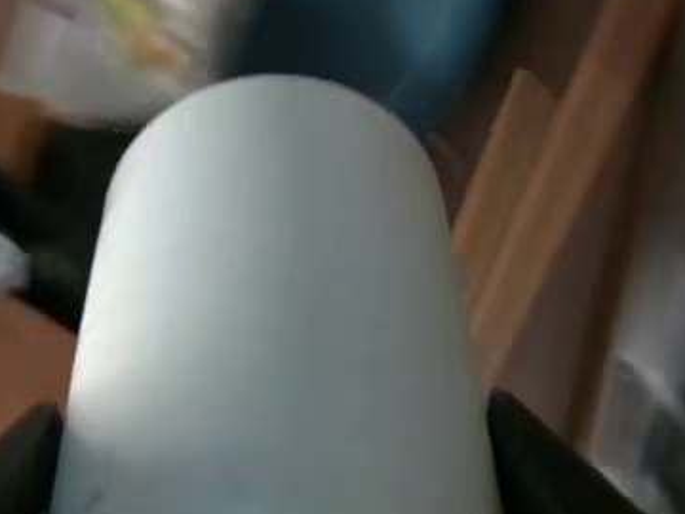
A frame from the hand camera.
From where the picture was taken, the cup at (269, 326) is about 7.6 centimetres away.
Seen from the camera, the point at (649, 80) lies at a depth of 29.5 centimetres.
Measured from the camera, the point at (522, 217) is 31.8 centimetres away.
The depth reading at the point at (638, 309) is 27.9 centimetres.
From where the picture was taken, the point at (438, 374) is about 8.3 centimetres away.
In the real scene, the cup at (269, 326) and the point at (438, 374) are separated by 2.3 centimetres, point to point.
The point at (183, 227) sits 8.6 centimetres from the camera.
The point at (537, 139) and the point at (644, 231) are 6.9 centimetres apart.
